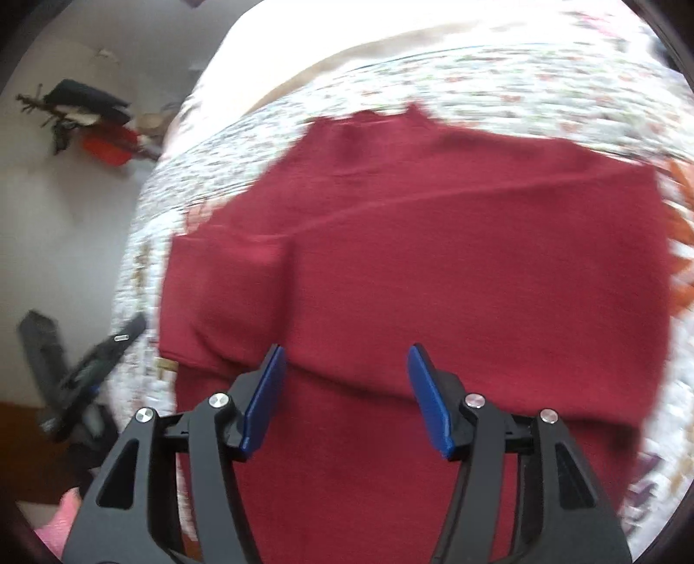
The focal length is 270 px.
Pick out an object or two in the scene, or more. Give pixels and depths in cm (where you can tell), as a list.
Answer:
- dark red knit sweater (477,260): 15.4 cm
- pink sleeve (57,521)

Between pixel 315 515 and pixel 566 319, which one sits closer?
pixel 566 319

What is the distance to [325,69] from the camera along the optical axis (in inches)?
11.21

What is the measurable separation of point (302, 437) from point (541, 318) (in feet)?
0.623

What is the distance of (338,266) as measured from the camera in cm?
20.1

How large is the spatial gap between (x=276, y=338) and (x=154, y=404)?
0.277 metres

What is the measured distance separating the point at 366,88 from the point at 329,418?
1.075 feet

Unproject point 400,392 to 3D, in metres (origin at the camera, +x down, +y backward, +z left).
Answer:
(0.068, -0.160, -0.033)

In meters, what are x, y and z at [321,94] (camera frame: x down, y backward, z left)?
(-0.241, -0.271, 0.035)

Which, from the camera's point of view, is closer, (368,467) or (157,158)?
(368,467)

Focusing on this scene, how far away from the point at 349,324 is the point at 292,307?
0.055 metres

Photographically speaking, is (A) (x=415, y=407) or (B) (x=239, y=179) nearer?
(A) (x=415, y=407)

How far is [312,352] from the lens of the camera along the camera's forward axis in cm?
19.5

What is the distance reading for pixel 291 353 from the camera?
8.05 inches

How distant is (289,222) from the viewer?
23.6cm

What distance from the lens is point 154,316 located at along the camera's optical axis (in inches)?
13.65

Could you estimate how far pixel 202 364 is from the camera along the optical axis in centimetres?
23.0

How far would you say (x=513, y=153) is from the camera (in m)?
0.153
